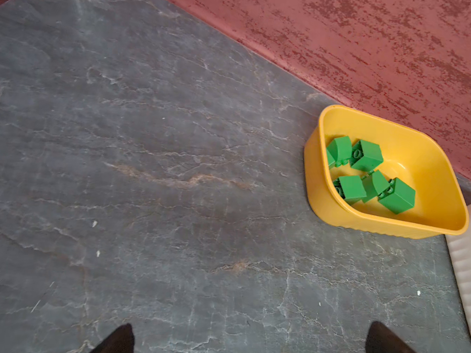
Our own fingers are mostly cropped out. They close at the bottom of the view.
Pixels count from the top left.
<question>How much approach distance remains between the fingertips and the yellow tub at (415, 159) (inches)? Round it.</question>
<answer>Roughly 13 inches</answer>
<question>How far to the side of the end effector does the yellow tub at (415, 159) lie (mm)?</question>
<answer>Right by 294 millimetres</answer>
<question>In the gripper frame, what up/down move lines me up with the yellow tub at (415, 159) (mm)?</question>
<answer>Down by 37 millimetres</answer>
